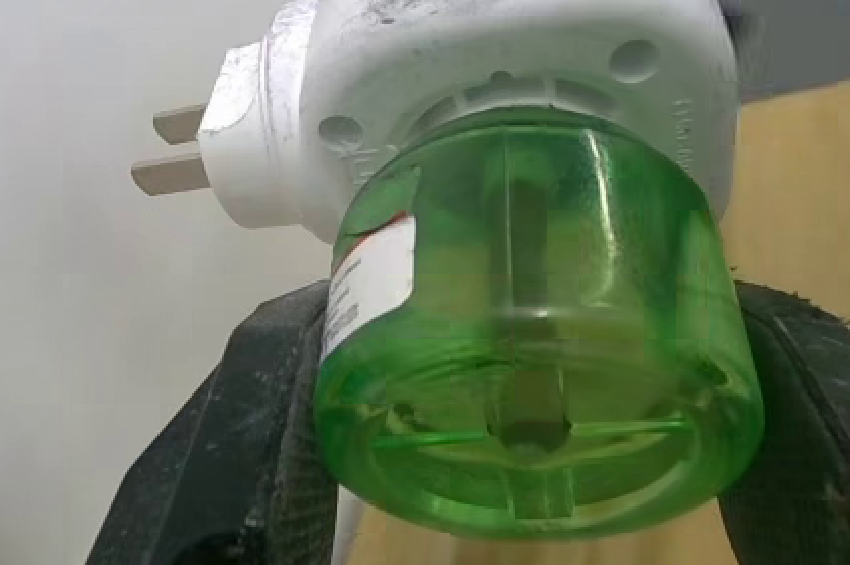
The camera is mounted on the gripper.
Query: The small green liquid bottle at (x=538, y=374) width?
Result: 3.7 centimetres
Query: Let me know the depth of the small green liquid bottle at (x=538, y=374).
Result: 6.3 centimetres
